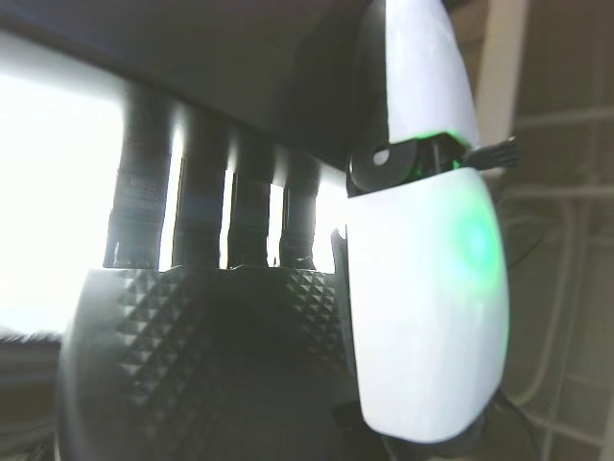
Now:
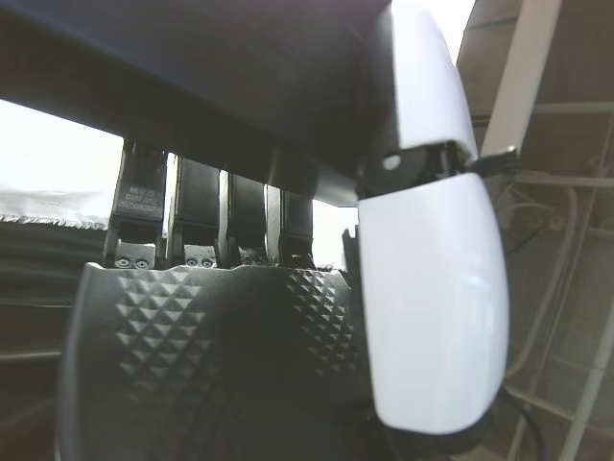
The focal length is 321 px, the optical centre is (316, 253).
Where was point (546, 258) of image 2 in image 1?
[548, 273]
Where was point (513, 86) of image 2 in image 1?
[490, 101]
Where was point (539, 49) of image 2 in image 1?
[512, 62]
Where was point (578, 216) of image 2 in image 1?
[576, 226]
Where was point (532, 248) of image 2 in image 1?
[532, 263]
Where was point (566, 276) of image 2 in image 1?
[571, 289]
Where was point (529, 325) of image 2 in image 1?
[539, 345]
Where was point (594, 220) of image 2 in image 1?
[592, 229]
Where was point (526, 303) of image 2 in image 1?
[533, 322]
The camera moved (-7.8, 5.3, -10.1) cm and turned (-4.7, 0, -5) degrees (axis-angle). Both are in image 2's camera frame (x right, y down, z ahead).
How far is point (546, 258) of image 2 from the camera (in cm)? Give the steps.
In image 1: (548, 273)
Lens distortion: small
Without the rotation = (548, 273) rotated by (4.7, 0, 5) degrees = (546, 267)
Disparity in y = 267 − 258 = 9 px, too small to triangulate
Depth by eye ≈ 201.2 cm
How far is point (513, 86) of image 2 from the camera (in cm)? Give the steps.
In image 1: (490, 101)
Lens distortion: small
Without the rotation = (490, 101) rotated by (4.7, 0, 5) degrees = (512, 84)
Disparity in y = 84 − 86 = -2 px, too small to triangulate
Depth by eye ≈ 184.1 cm
